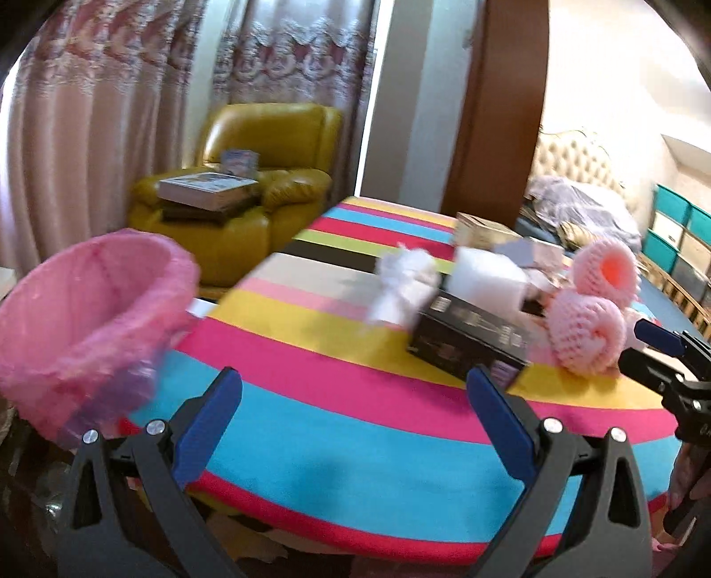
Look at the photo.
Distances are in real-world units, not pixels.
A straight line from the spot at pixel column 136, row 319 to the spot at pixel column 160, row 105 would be 149.9 centimeters long.
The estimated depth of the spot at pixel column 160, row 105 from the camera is 88.0 centimeters.
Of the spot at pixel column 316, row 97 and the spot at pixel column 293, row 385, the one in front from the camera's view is the spot at pixel column 293, row 385.
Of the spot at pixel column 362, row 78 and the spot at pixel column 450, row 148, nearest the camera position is the spot at pixel column 450, row 148.
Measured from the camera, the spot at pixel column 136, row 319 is 13.3 centimeters away.
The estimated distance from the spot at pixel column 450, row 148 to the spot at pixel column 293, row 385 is 86.4 centimeters.
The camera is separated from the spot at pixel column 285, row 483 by 10.8 centimeters.
